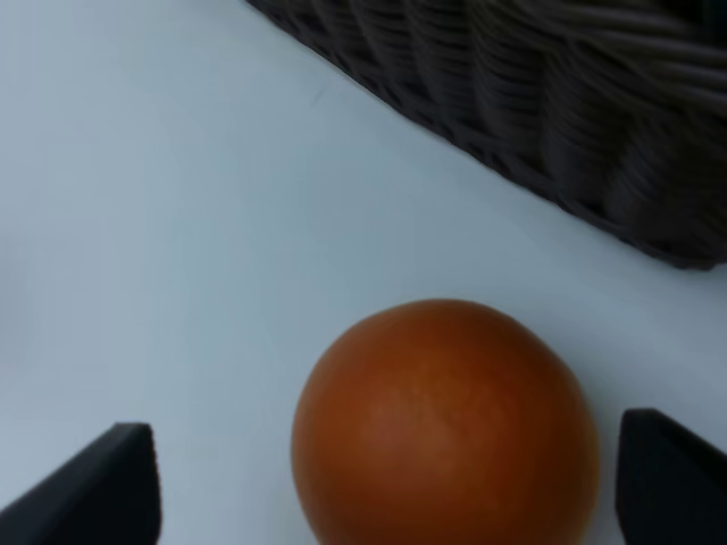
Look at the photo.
When the fruit near [443, 421] and the basket wall near [545, 102] are compared by distance to the camera, the closer is the fruit.
When the spot at [537, 76] and the spot at [369, 168] are compared by distance to the camera, the closer is the spot at [537, 76].
When the spot at [483, 33] and the spot at [147, 292] are compared by distance to the camera, the closer is the spot at [483, 33].
When the spot at [606, 516] and the spot at [434, 320] are compared by distance to the camera, the closer is the spot at [434, 320].
Seen from the camera, the spot at [516, 379] lies at a depth of 13.5 centimeters.
The vector from the basket wall near [545, 102] to the spot at [606, 516] has a length of 10.0 centimeters.
